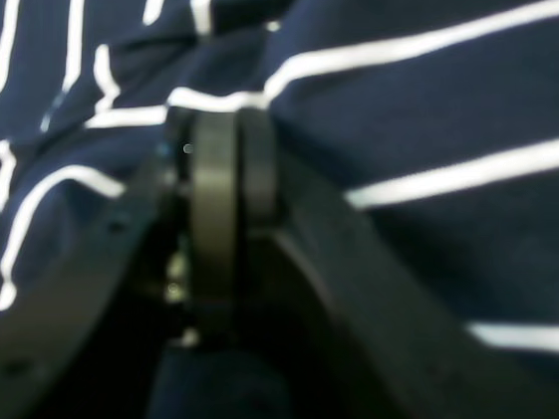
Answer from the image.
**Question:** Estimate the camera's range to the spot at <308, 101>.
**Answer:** Approximately 0.108 m.

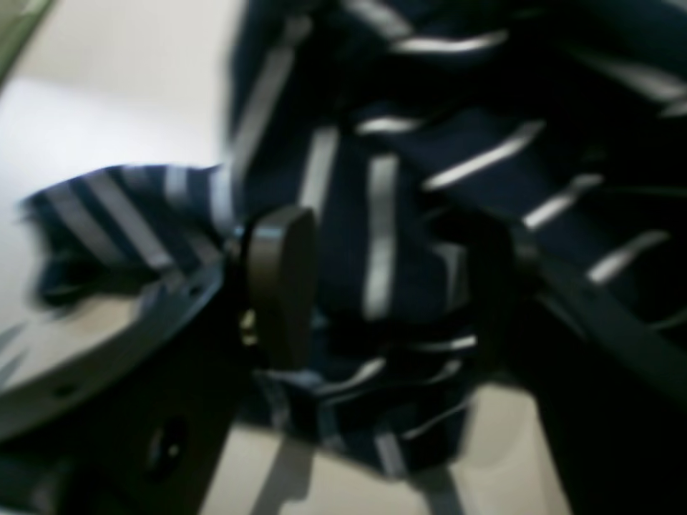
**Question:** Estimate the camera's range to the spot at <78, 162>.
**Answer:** Approximately 0.395 m.

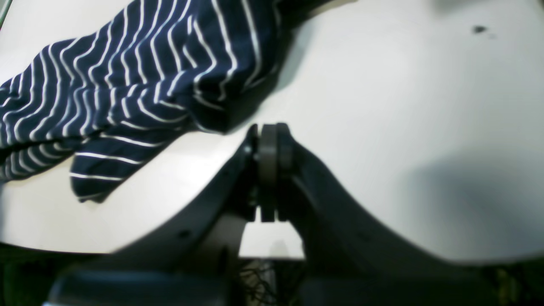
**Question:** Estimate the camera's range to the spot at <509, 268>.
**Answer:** Approximately 0.163 m.

